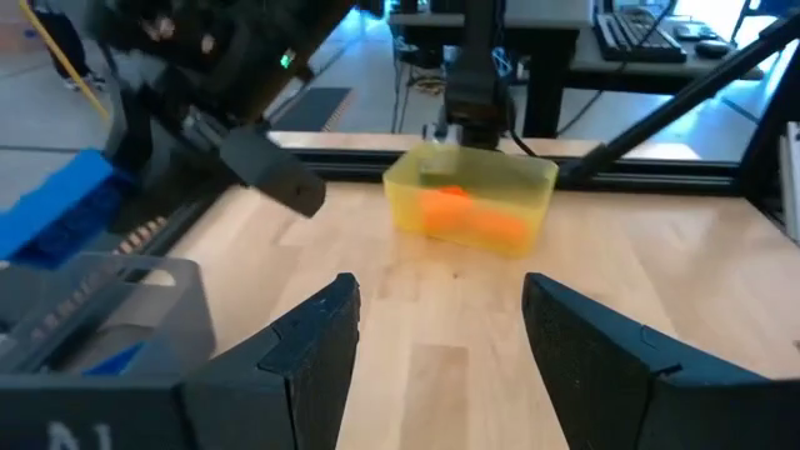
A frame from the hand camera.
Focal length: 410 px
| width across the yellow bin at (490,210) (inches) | 7.3 |
